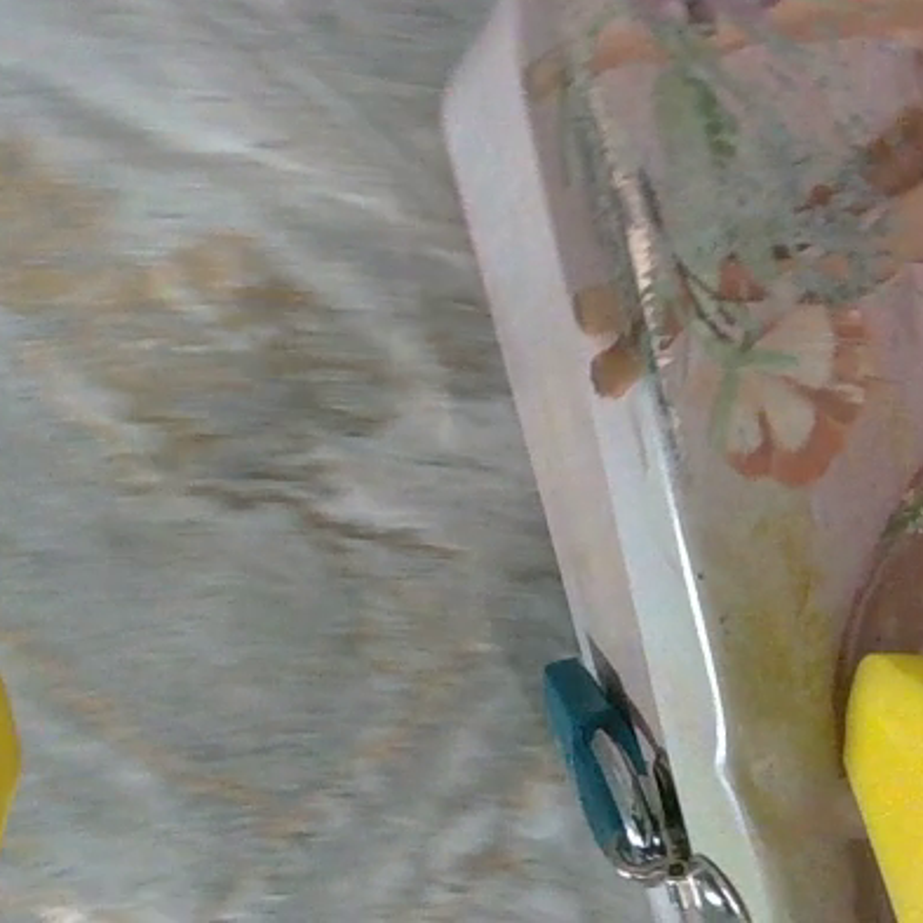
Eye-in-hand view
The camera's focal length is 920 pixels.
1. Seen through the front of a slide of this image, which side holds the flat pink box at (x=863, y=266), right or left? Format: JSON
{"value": "right"}
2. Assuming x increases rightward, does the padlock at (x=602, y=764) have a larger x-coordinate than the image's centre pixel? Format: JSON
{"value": "yes"}
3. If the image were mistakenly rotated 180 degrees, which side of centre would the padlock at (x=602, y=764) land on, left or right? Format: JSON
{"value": "left"}
